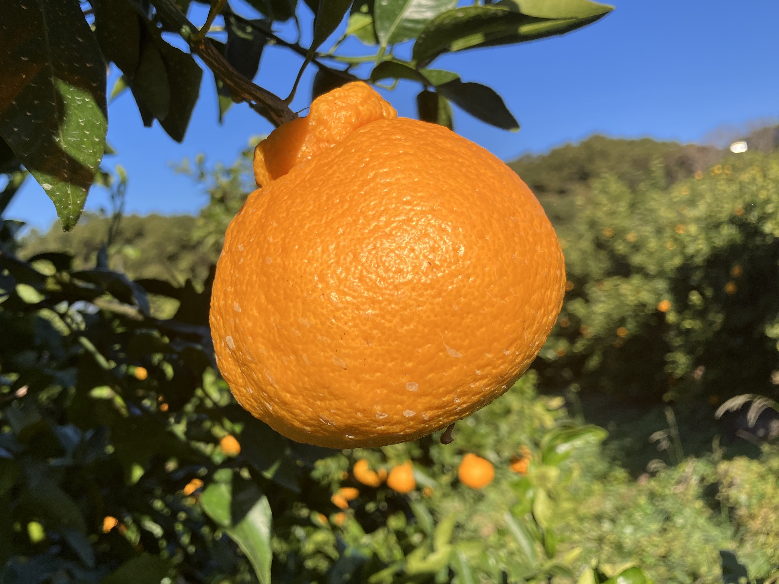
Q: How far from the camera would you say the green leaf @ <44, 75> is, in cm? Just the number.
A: 23.3
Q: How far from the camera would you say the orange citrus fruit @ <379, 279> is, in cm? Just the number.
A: 20.6
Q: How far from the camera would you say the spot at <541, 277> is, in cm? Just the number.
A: 21.8
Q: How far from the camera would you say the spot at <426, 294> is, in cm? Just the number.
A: 20.5
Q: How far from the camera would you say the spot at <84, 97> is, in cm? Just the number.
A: 23.6
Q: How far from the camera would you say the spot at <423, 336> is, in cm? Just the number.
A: 20.5
